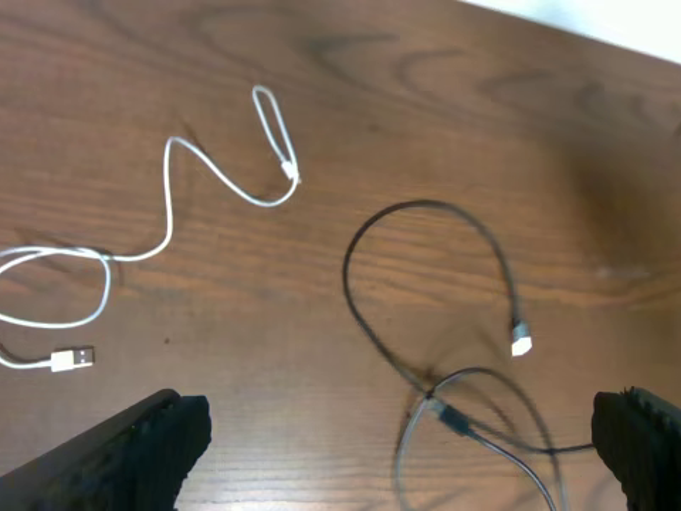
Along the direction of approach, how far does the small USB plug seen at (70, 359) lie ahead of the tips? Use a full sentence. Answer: The forward offset of the small USB plug seen at (70, 359) from the gripper's fingertips along the gripper's axis is 20.6 cm.
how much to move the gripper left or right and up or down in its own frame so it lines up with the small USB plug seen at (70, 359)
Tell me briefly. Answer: Move 25.4 cm to the left and 15.2 cm down.
